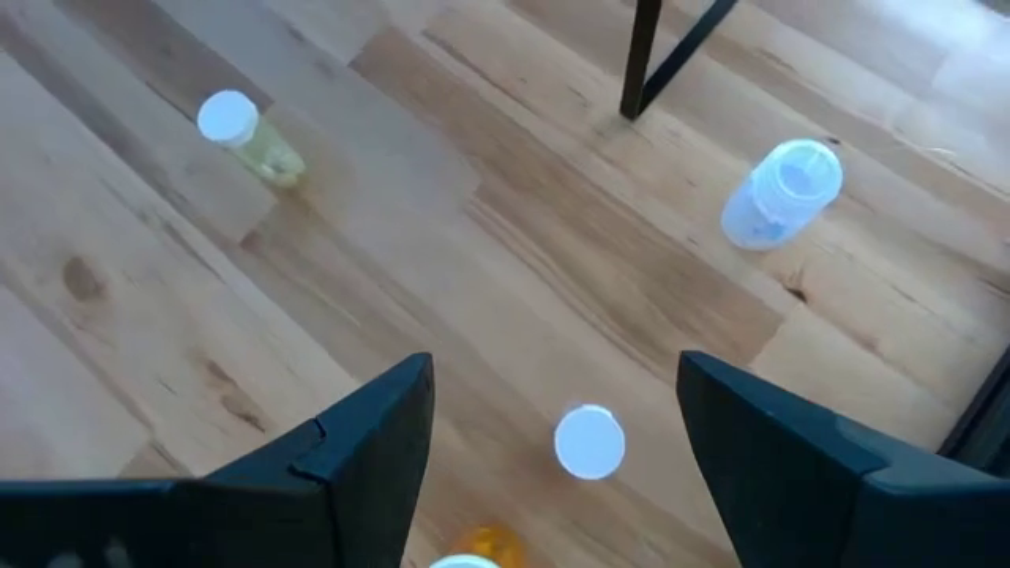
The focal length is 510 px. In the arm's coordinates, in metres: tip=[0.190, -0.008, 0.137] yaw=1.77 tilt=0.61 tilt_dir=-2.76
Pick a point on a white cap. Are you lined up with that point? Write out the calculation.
White cap: at (587, 434)
Spot straight below the gripper: (575, 392)
Offset right in the picture: about 0.005 m
Offset up in the picture: about -0.017 m
Picture right, in the arm's axes = (cos(yaw), sin(yaw)) = (cos(1.77), sin(1.77)) = (-0.198, 0.980)
Picture up, in the arm's axes = (-sin(yaw), cos(yaw)) = (-0.980, -0.198)
Move = offset right * picture right + offset up * picture up = 0.005 * (-0.198, 0.980) + (-0.017) * (-0.980, -0.198) = (0.016, 0.008) m
Target = tip + move = (0.190, -0.008) + (0.016, 0.008) = (0.206, 0.000) m
Length of the move = sqrt(0.016^2 + 0.008^2) = 0.018 m
Lined up (within 0.02 m)? 0.018 < 0.02, so yes
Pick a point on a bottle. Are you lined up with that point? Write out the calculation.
Bottle: at (232, 125)
Spot straight below the gripper: (575, 392)
Offset right in the picture: about -0.157 m
Offset up in the picture: about 0.121 m
Picture right, in the arm's axes = (cos(yaw), sin(yaw)) = (cos(1.77), sin(1.77)) = (-0.198, 0.980)
Picture up, in the arm's axes = (-sin(yaw), cos(yaw)) = (-0.980, -0.198)
Move = offset right * picture right + offset up * picture up = -0.157 * (-0.198, 0.980) + 0.121 * (-0.980, -0.198) = (-0.087, -0.178) m
Target = tip + move = (0.190, -0.008) + (-0.087, -0.178) = (0.103, -0.186) m
Length of the move = sqrt((-0.087)^2 + (-0.178)^2) = 0.198 m
Lined up (within 0.02 m)? 0.198 >= 0.02, so no
